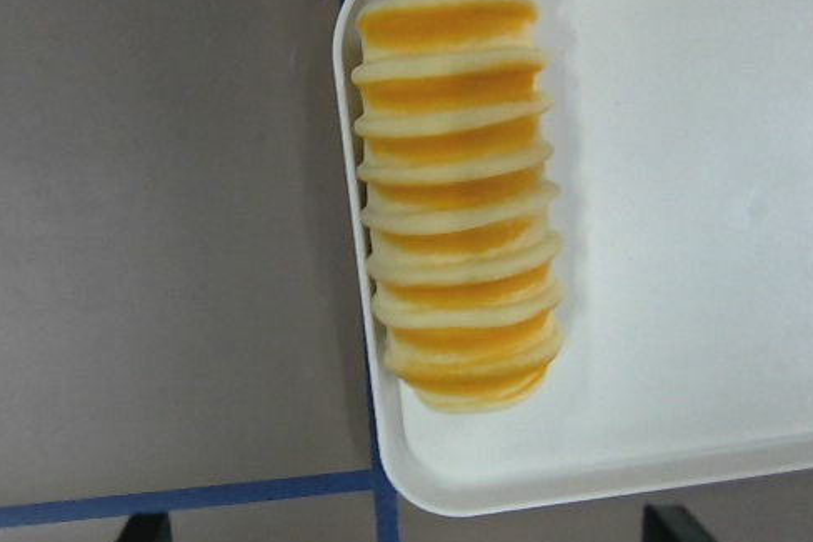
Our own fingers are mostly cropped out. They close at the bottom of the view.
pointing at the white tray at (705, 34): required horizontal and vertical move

Adjust 117 mm to the right and 120 mm up.

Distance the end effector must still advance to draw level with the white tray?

About 132 mm, forward only.

